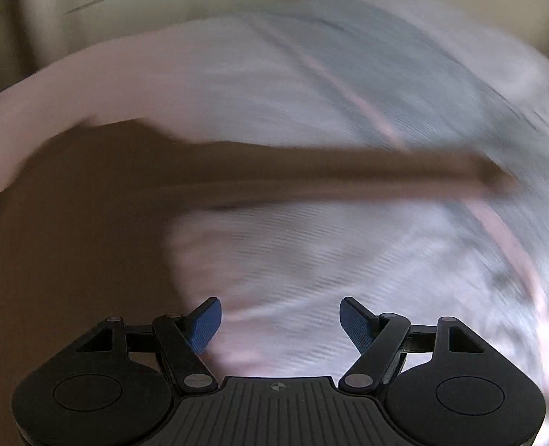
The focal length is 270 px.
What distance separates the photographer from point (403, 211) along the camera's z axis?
23.4cm

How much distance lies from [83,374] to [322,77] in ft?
1.681

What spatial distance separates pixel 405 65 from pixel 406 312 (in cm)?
52.5

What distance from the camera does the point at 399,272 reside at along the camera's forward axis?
200 millimetres

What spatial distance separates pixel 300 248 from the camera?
0.217 m

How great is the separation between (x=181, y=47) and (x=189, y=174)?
487mm

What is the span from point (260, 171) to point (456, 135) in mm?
319

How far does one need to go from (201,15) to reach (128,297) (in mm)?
1039

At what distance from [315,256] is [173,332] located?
14.7 cm

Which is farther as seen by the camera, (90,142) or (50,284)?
(90,142)

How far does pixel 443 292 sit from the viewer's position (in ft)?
0.611

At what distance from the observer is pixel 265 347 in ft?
0.559

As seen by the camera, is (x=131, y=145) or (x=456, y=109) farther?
(x=456, y=109)

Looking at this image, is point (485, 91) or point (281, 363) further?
point (485, 91)

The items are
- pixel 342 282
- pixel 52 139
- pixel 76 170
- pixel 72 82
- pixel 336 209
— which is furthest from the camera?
pixel 72 82

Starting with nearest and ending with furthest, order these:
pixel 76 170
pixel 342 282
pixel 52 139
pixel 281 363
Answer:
pixel 281 363
pixel 342 282
pixel 76 170
pixel 52 139

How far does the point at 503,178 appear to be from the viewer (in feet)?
0.800

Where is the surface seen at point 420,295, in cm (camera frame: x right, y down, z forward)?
(11.4, 5.5, 18.7)

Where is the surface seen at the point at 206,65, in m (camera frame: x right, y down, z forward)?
(-0.131, -0.308, 0.461)

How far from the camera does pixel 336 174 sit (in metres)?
0.264

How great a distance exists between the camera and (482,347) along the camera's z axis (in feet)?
0.199

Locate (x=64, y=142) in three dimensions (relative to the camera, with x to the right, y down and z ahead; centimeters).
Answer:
(-32.6, -13.3, 32.3)

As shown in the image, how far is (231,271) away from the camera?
0.676ft
